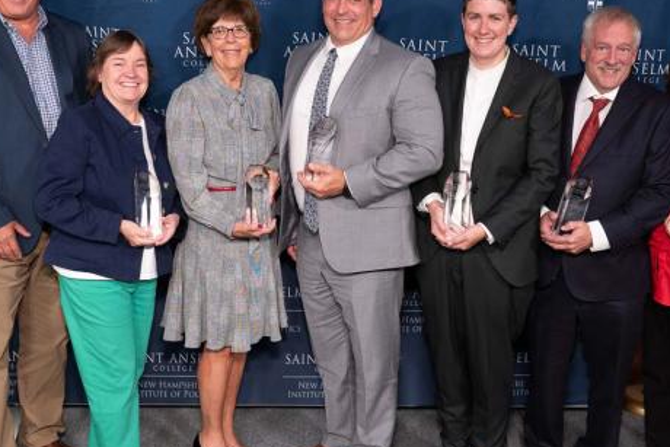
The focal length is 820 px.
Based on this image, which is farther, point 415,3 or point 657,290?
point 415,3

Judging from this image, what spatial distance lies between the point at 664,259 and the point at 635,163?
0.34 metres

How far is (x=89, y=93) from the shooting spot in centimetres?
259

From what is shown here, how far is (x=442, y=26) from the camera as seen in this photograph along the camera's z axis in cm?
319

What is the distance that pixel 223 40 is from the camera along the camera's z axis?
2.51 m

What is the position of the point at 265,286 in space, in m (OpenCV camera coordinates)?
(-0.23, 0.20, 2.70)

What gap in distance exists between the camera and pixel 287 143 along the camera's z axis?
2.70 metres

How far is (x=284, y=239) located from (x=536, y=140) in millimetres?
890

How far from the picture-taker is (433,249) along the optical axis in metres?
2.64

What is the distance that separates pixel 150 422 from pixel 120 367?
32.3 inches

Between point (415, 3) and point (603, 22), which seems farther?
point (415, 3)

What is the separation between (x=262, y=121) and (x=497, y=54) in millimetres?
765

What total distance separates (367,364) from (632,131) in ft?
3.62

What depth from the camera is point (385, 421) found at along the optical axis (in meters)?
2.77

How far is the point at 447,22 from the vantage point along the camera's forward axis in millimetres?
3188

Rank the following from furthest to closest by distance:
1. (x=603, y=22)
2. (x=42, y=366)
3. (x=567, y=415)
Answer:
(x=567, y=415) → (x=42, y=366) → (x=603, y=22)

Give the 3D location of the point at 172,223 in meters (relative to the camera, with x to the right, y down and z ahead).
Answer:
(-0.50, 0.00, 2.51)

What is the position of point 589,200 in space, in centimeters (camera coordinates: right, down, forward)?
(77, -7, 249)

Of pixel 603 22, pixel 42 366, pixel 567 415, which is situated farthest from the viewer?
pixel 567 415

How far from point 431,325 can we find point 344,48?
95 centimetres

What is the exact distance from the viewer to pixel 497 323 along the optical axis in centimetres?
263

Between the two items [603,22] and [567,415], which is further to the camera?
[567,415]

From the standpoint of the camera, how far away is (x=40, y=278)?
2812 millimetres
